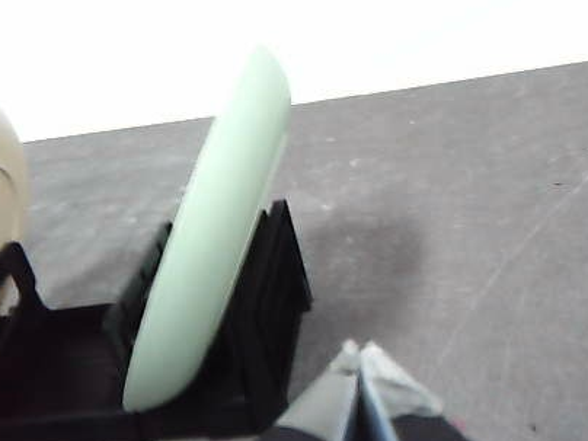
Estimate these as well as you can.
(1) What's the overall length of the sage-green plate near x=213, y=235?
Solution: 0.172 meters.
(2) From where this photo was taken, how far away is the sage-green plate near x=213, y=235?
Solution: 0.257 meters.
